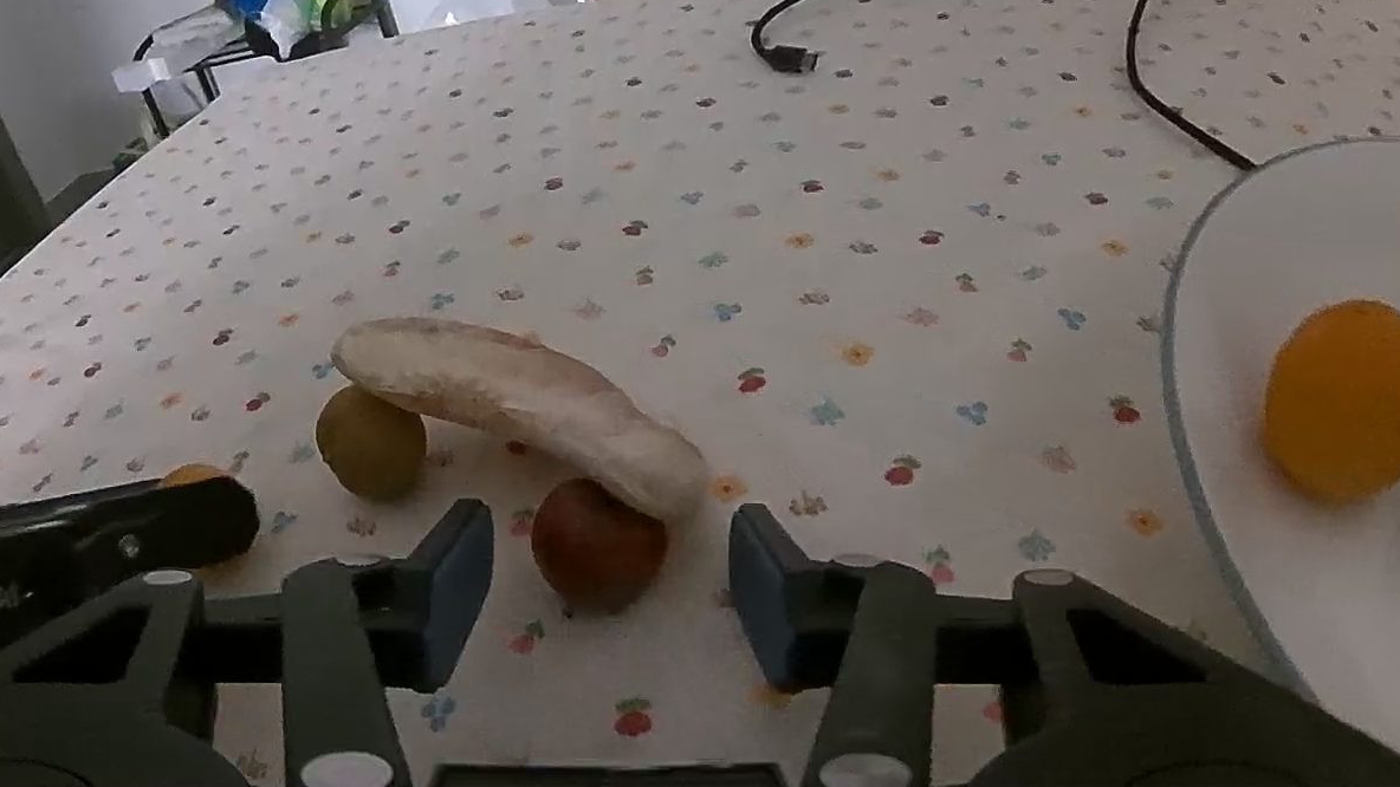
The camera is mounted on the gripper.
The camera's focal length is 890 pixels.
The estimated depth of the white plate from the camera is 0.160 meters.
The estimated depth of the dark red fruit from the camera is 0.160 meters.
The estimated depth of the bread roll from the camera is 0.176 meters.
Side to side, the width of the dark red fruit is about 0.026 meters.
